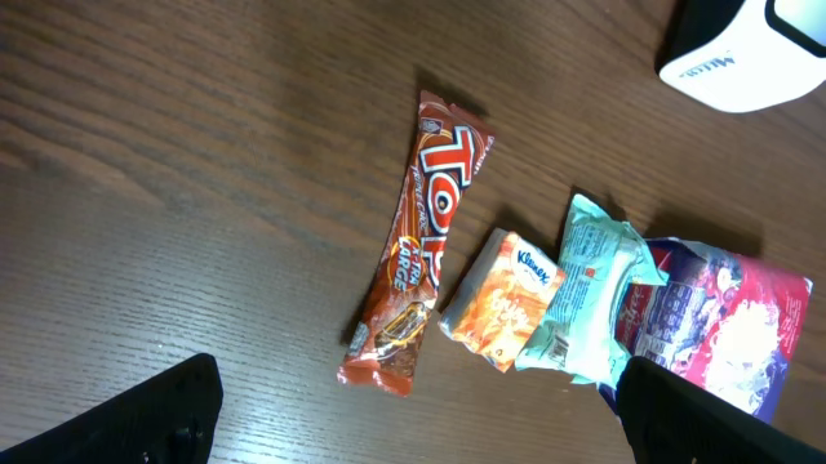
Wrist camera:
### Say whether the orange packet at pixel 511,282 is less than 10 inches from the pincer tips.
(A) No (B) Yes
B

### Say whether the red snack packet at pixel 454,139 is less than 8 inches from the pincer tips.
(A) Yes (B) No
A

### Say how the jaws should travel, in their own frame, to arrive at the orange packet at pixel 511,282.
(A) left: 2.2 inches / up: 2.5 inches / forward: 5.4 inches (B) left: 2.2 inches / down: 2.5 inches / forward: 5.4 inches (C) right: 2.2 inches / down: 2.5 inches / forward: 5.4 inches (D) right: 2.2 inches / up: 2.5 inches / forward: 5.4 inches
C

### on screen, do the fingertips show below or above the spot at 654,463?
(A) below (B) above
B

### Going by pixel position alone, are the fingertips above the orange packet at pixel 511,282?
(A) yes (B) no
B

